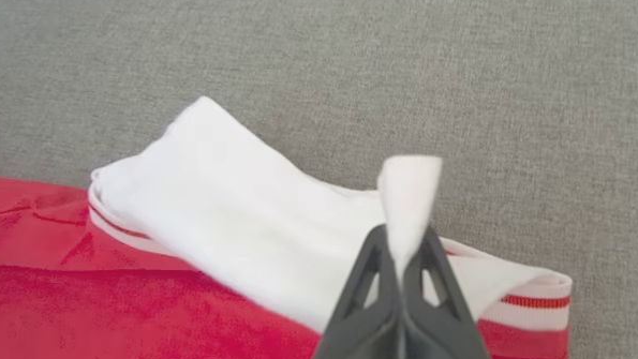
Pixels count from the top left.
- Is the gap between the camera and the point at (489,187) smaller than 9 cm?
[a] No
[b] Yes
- a
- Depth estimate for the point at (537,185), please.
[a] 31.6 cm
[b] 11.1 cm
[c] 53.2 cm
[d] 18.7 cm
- d
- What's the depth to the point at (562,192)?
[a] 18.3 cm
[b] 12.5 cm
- a
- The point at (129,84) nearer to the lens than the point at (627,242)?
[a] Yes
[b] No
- b
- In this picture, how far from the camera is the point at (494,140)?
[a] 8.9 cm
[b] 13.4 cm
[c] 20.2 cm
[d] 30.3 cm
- c
